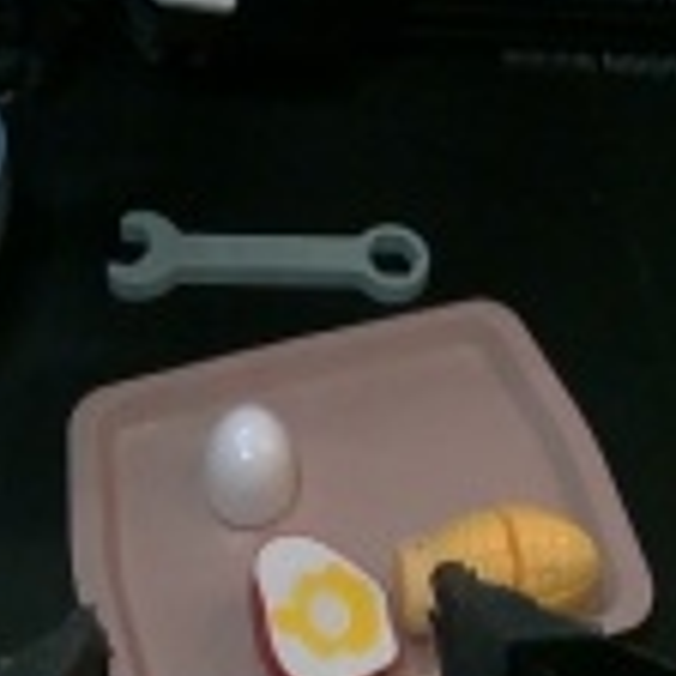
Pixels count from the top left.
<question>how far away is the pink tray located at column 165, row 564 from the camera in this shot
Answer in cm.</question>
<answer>39 centimeters.</answer>
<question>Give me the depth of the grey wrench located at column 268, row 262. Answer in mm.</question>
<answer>491 millimeters.</answer>
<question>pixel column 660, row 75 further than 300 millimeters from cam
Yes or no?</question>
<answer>Yes.</answer>
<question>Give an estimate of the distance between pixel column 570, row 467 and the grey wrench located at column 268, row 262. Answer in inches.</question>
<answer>7 inches.</answer>
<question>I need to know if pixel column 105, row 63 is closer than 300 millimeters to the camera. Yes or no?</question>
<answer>No.</answer>
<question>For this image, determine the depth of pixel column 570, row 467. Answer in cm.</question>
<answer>42 centimeters.</answer>
